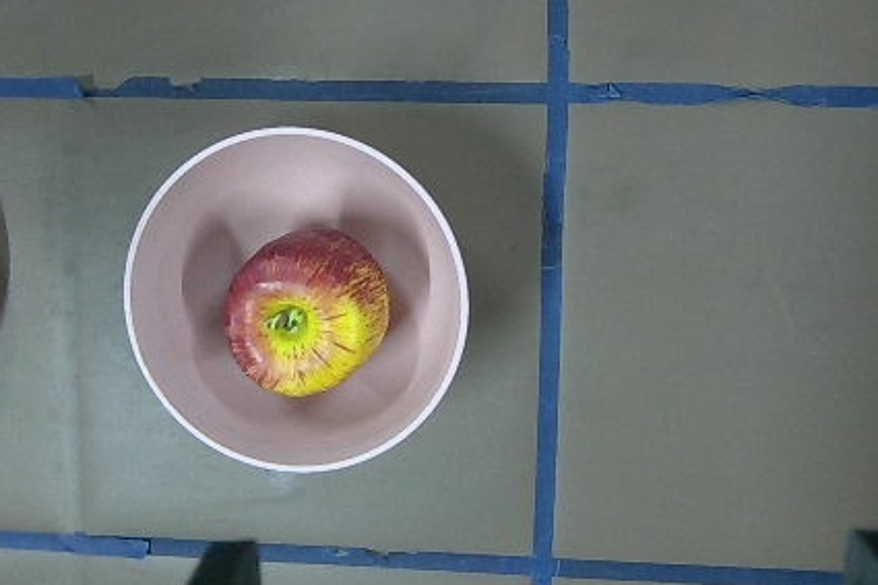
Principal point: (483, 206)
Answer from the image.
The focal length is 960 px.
- Relative to the camera, where is the apple? Axes are x right, y down, z forward; units are centimetres.
= (-7.3, 3.9, 40.0)
